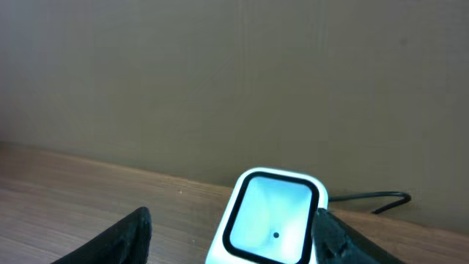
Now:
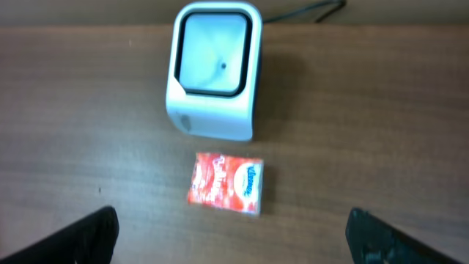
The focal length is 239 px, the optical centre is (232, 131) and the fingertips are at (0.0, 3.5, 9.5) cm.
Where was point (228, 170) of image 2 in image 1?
out of view
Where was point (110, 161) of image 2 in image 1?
out of view
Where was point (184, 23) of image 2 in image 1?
[247, 182]
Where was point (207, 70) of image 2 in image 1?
[258, 235]
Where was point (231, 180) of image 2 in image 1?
out of view
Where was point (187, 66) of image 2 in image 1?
[240, 225]
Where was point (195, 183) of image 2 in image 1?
out of view
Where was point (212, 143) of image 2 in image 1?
out of view
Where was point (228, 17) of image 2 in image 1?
[293, 184]
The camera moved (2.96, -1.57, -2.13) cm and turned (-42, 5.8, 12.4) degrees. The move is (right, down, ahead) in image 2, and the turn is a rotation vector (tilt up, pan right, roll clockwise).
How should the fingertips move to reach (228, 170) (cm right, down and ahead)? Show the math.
Match in image 1: out of view, so can't triangulate
Depth: about 23.3 cm
Right of the camera = (x - centre x) * depth / focal length = (228 - 232) * 23.3 / 239 = -0.4 cm
Down from the camera = (y - centre y) * depth / focal length = (170 - 131) * 23.3 / 239 = 3.8 cm
From the fingertips = (right, down, depth) - fingertips = (-0.4, 3.8, 23.3) - (0.0, 3.5, 9.5) = (-0.4, 0.3, 13.8) cm
Is that point where the fingertips would close? no
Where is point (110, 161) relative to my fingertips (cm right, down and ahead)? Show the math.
Match in image 1: out of view, so can't triangulate
Depth: about 29.4 cm
Right of the camera = (x - centre x) * depth / focal length = (110 - 232) * 29.4 / 239 = -15.0 cm
Down from the camera = (y - centre y) * depth / focal length = (161 - 131) * 29.4 / 239 = 3.7 cm
From the fingertips = (right, down, depth) - fingertips = (-15.0, 3.7, 29.4) - (0.0, 3.5, 9.5) = (-15.0, 0.2, 19.9) cm
Is that point where the fingertips would close? no
